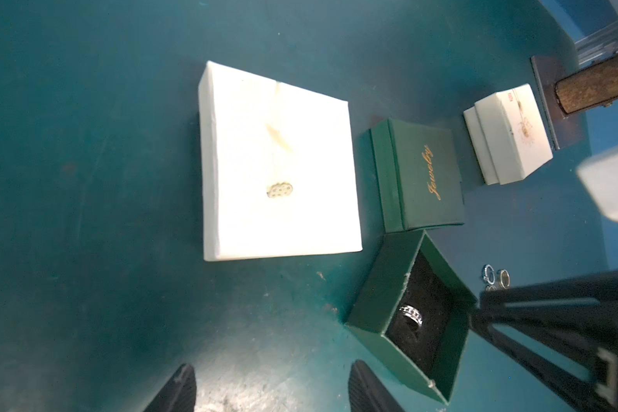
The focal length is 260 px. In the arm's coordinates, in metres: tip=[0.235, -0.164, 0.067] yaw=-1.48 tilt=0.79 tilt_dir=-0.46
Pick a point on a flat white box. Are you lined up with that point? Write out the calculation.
Flat white box: pixel (279, 164)
Where the gripper would land, going straight down: (225, 326)
Gap right in the picture ≈ 0.014 m
Gap up in the picture ≈ 0.078 m
Picture right, in the arm's axes = (cos(yaw), sin(yaw)) = (cos(-1.48), sin(-1.48)) = (0.091, -0.996)
Picture up, in the arm's axes = (-sin(yaw), cos(yaw)) = (0.996, 0.091)
Move = gap right * picture right + gap up * picture up = 0.014 * (0.091, -0.996) + 0.078 * (0.996, 0.091) = (0.079, -0.007) m
New position = tip + move = (0.235, -0.164) + (0.079, -0.007) = (0.314, -0.171) m
Distance to move = sqrt(0.079^2 + (-0.007)^2) = 0.079 m
Lined up (within 0.02 m)? 0.079 >= 0.02, so no
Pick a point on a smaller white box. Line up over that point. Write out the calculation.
Smaller white box: pixel (509, 136)
Where the gripper would land, going straight down: (225, 326)
Gap right in the picture ≈ 0.275 m
Gap up in the picture ≈ 0.149 m
Picture right, in the arm's axes = (cos(yaw), sin(yaw)) = (cos(-1.48), sin(-1.48)) = (0.091, -0.996)
Picture up, in the arm's axes = (-sin(yaw), cos(yaw)) = (0.996, 0.091)
Move = gap right * picture right + gap up * picture up = 0.275 * (0.091, -0.996) + 0.149 * (0.996, 0.091) = (0.173, -0.260) m
New position = tip + move = (0.235, -0.164) + (0.173, -0.260) = (0.408, -0.424) m
Distance to move = sqrt(0.173^2 + (-0.260)^2) = 0.312 m
Lined up before the move (within 0.02 m)? 0.312 >= 0.02, so no
